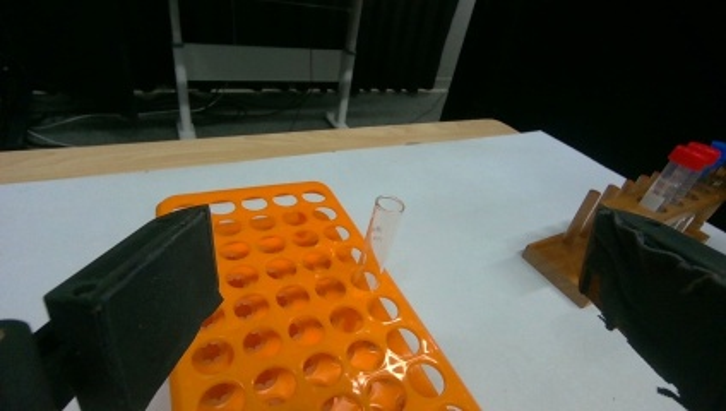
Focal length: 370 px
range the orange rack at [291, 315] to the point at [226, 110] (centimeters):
188.1
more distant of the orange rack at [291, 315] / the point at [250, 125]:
point at [250, 125]
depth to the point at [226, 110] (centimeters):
187.5
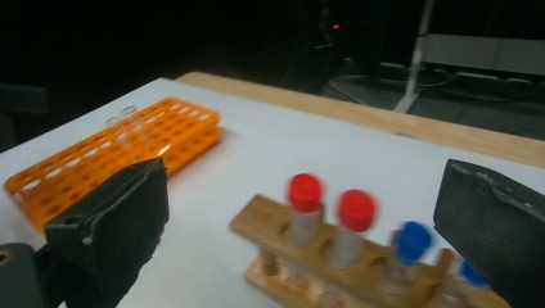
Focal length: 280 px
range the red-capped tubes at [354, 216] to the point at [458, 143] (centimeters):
35.1
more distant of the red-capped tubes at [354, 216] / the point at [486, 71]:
point at [486, 71]
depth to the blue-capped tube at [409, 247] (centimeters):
13.2
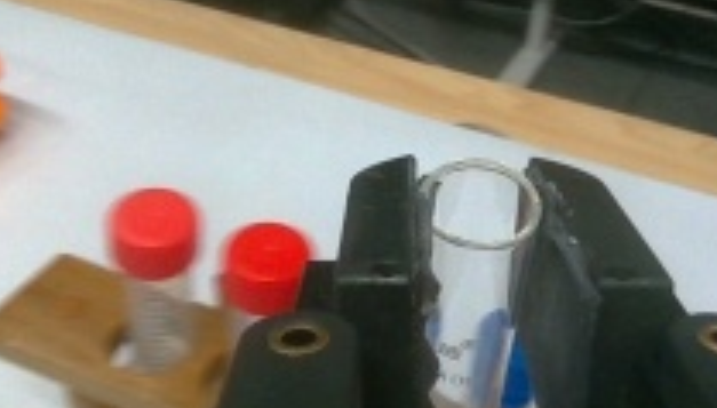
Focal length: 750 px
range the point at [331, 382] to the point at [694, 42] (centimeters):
206.4
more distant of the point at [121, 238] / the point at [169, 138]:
point at [169, 138]
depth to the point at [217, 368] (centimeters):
20.1
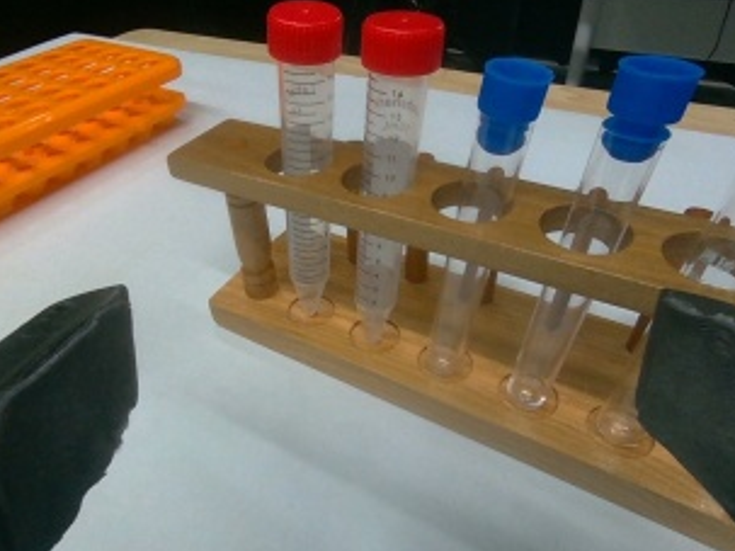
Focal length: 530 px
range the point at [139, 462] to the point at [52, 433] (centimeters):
13.9
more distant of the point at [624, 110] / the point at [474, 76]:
point at [474, 76]
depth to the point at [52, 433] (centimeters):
6.2
